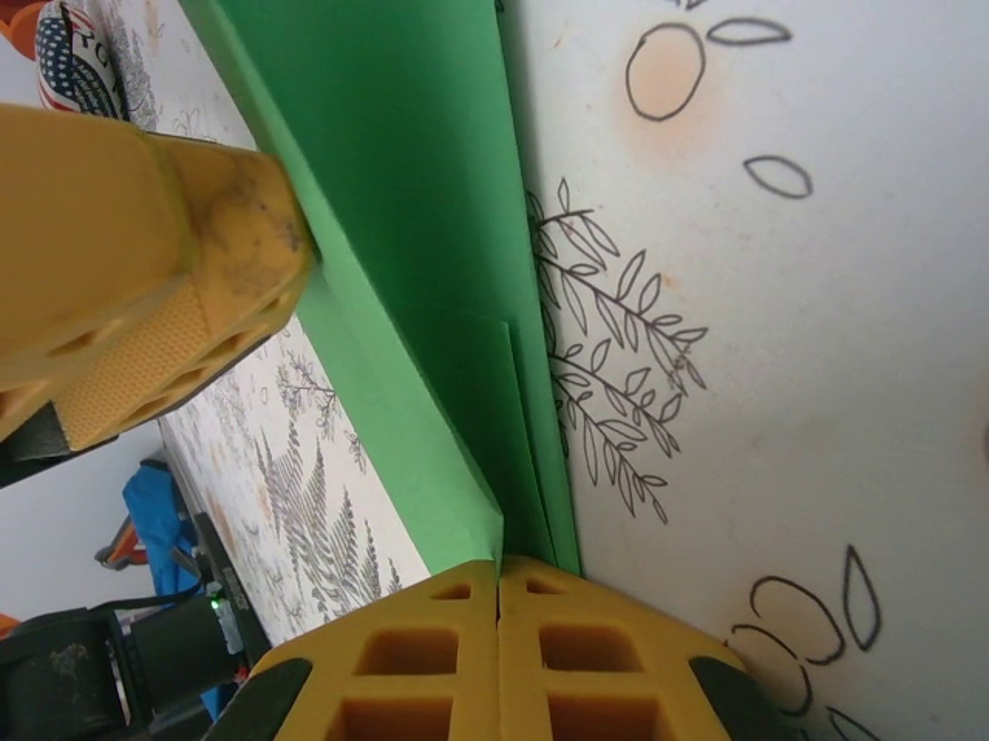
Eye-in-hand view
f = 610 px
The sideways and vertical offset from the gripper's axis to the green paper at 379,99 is 1.6 cm to the left and 6.9 cm up.
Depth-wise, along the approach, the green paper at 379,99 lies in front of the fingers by 2.0 cm.
